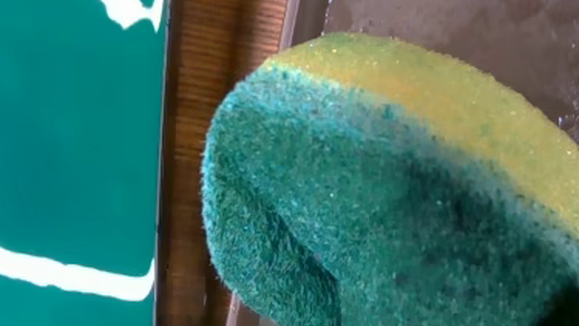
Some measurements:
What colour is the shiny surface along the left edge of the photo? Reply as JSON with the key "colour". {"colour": "teal green"}
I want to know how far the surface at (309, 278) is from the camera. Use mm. Looks like 77 millimeters.
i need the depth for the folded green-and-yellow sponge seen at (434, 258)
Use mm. Looks like 65 millimeters.
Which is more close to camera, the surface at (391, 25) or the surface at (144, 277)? The nearer one is the surface at (391, 25).
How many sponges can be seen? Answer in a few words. Just one
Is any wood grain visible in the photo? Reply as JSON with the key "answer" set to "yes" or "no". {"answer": "yes"}
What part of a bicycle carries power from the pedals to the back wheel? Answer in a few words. The chain
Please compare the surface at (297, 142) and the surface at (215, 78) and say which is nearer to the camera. The surface at (297, 142).
